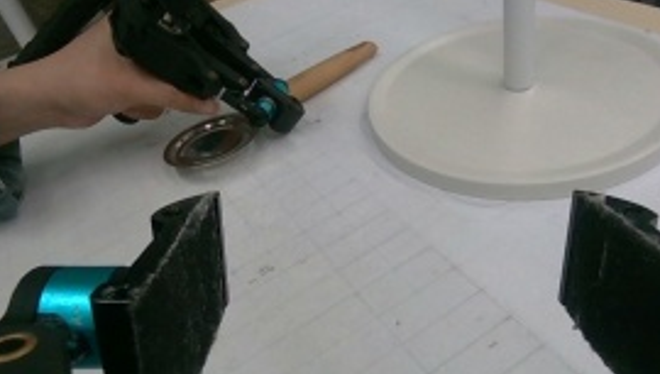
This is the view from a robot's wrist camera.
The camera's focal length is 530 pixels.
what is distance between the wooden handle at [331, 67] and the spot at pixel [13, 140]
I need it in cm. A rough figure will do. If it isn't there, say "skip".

25

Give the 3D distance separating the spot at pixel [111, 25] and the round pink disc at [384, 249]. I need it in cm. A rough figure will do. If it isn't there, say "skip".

skip

